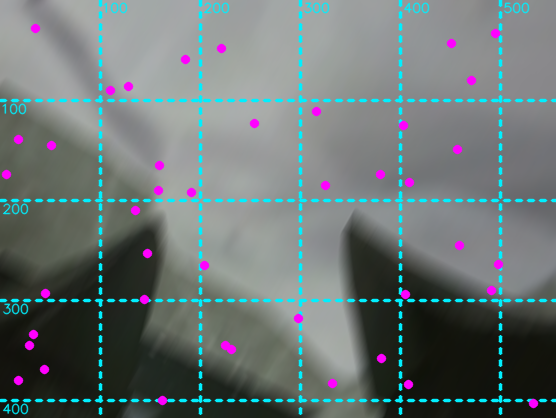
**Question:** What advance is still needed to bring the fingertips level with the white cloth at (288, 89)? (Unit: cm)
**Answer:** 6.3 centimetres or so.

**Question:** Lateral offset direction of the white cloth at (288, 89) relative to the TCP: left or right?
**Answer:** right

